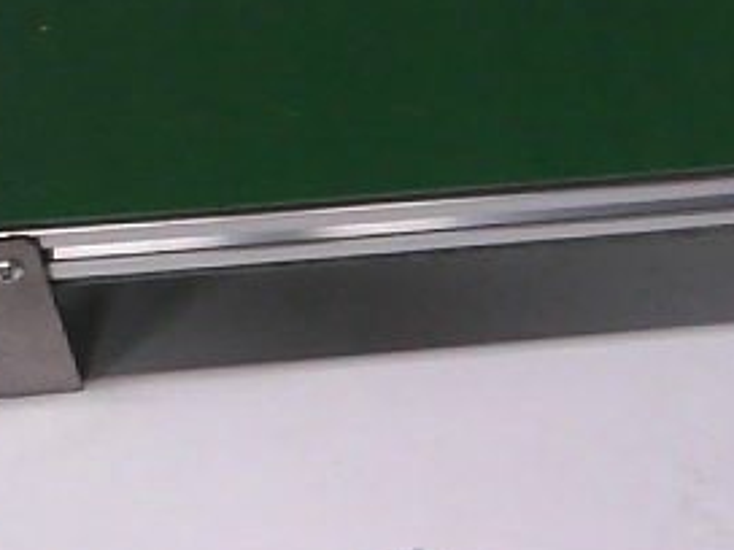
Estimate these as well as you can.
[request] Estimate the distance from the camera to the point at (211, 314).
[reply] The range from the camera to the point at (211, 314) is 0.393 meters.
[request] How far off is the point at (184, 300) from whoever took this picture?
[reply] The point at (184, 300) has a depth from the camera of 0.395 meters.
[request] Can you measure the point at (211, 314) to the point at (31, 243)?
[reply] The distance of the point at (211, 314) from the point at (31, 243) is about 0.080 meters.
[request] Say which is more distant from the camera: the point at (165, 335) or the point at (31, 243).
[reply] Of the pair the point at (165, 335) and the point at (31, 243), the one farther out is the point at (165, 335).
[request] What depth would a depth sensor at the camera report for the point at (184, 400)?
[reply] The photo places the point at (184, 400) at a depth of 0.376 meters.
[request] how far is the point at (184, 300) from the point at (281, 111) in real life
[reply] The distance separating the point at (281, 111) and the point at (184, 300) is roughly 0.076 meters.
